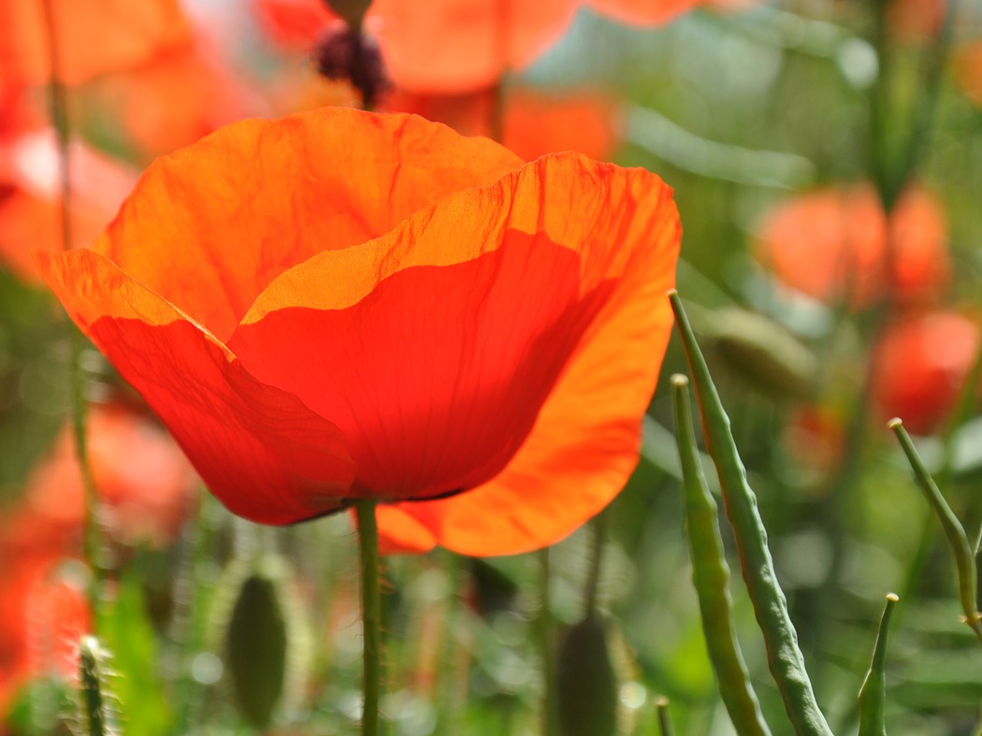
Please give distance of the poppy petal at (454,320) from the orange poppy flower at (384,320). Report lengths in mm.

8 mm

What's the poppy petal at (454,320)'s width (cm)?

4.6 cm

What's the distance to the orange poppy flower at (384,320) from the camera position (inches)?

8.8 in

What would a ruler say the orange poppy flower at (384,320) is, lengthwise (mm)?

70 mm

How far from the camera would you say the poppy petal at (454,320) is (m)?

0.226 m

